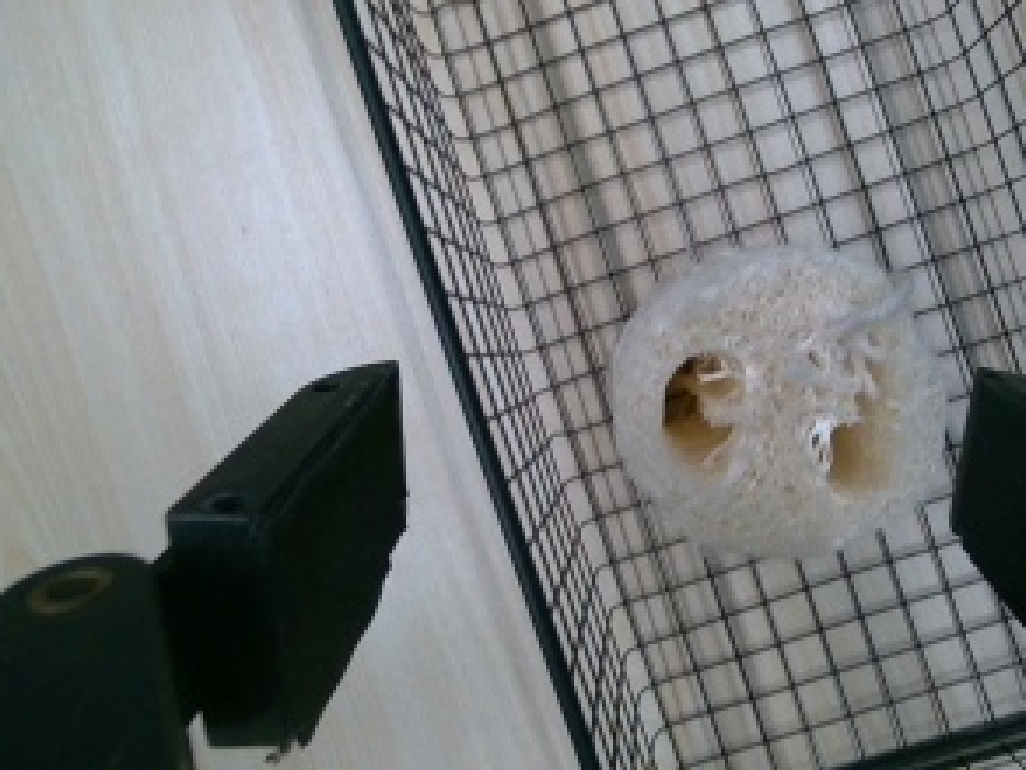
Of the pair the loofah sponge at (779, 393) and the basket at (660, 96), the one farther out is the basket.
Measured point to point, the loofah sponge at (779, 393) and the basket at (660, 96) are five inches apart.
